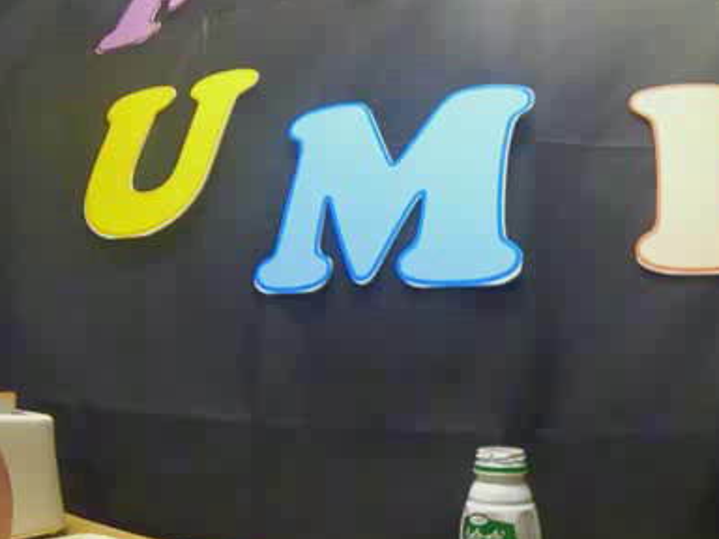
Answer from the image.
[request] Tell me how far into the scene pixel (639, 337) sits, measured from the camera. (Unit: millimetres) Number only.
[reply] 594
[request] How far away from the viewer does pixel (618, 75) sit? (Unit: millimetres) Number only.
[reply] 712
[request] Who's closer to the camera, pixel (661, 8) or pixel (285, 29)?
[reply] pixel (661, 8)
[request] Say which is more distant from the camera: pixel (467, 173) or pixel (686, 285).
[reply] pixel (467, 173)
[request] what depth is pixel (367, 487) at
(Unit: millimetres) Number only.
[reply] 655
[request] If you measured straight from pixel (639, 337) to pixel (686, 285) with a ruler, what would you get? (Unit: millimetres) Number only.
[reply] 86
